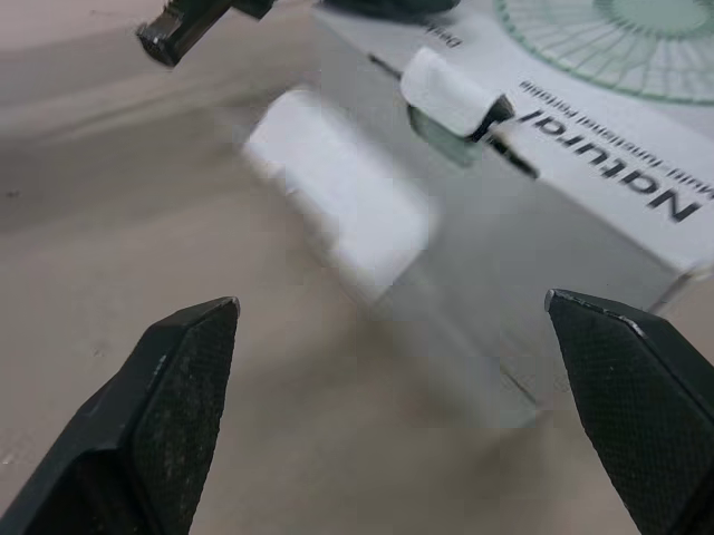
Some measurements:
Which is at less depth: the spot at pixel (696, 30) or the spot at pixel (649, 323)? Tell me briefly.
The spot at pixel (649, 323), I think.
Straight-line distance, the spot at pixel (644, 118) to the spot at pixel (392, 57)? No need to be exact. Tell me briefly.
Around 3 inches.
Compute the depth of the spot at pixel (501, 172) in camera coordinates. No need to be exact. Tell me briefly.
Around 5 inches.
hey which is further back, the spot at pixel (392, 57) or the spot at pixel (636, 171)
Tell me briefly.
Farther: the spot at pixel (392, 57)
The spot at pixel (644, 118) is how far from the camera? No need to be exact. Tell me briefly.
I'd estimate 5 inches.
